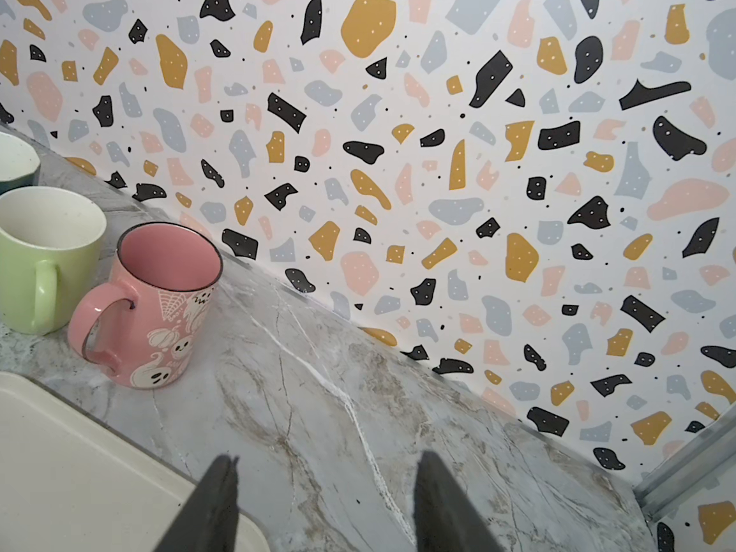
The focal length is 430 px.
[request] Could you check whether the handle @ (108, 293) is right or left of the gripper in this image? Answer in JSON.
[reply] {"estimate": "left"}
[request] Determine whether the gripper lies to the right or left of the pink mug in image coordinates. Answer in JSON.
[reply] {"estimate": "right"}
